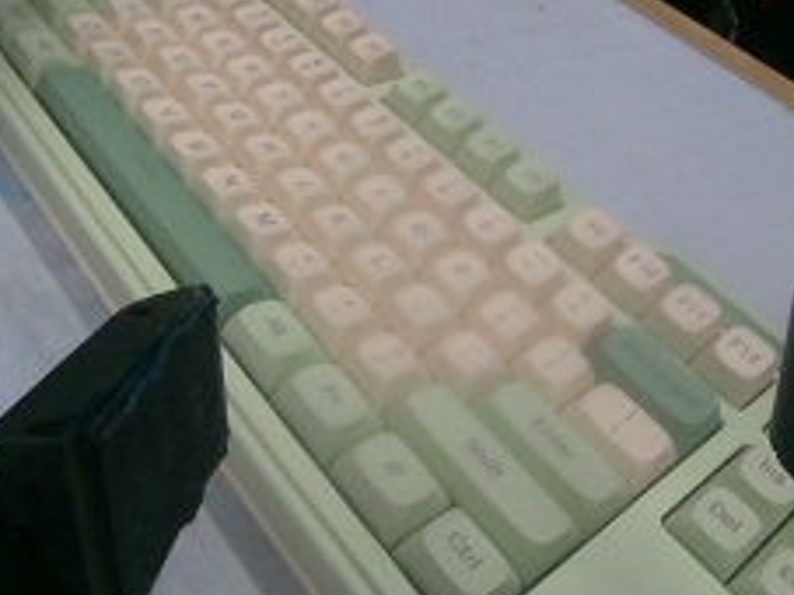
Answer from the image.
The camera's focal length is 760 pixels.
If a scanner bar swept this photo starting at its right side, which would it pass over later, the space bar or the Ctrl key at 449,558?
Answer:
the space bar
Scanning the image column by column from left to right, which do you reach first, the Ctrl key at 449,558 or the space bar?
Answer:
the space bar
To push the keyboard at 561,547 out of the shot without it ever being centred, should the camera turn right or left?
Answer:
left
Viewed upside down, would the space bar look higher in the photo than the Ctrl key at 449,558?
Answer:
no
